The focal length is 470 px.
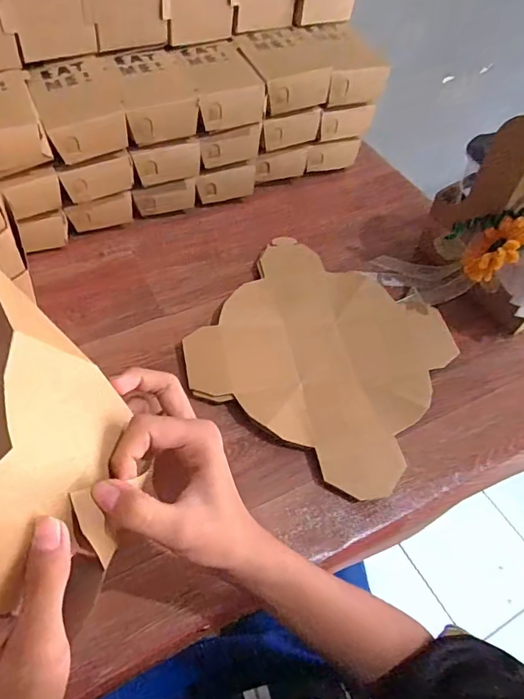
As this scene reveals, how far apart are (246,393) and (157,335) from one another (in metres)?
0.14

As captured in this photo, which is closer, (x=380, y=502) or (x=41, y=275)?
(x=380, y=502)

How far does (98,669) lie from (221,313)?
1.222 feet

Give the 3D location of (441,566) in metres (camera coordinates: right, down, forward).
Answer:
(0.445, 0.549, 1.173)

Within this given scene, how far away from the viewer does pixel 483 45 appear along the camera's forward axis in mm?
1235

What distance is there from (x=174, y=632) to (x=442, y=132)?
146.8 centimetres

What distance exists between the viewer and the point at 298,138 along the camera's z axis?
703 millimetres

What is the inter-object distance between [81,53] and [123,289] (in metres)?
0.29

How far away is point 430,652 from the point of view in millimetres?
352

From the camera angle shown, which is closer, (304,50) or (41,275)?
(41,275)

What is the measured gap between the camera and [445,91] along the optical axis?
135.7 cm

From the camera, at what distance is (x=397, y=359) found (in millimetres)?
552

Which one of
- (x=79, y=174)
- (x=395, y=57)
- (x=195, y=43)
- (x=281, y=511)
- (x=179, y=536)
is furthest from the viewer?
(x=395, y=57)

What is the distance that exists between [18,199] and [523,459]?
25.46 inches

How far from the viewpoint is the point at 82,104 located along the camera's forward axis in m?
0.54

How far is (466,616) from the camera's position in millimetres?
1137

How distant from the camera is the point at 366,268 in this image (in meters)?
0.68

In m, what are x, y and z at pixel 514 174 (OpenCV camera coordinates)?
(0.258, -0.178, 0.522)

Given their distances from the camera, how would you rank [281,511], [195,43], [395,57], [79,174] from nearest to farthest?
1. [281,511]
2. [79,174]
3. [195,43]
4. [395,57]

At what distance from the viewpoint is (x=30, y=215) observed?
56.9 cm

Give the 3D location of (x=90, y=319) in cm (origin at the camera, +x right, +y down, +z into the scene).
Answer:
(-21.2, -3.5, 56.5)

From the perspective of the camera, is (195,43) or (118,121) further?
(195,43)

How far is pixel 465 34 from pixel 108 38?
3.349 ft
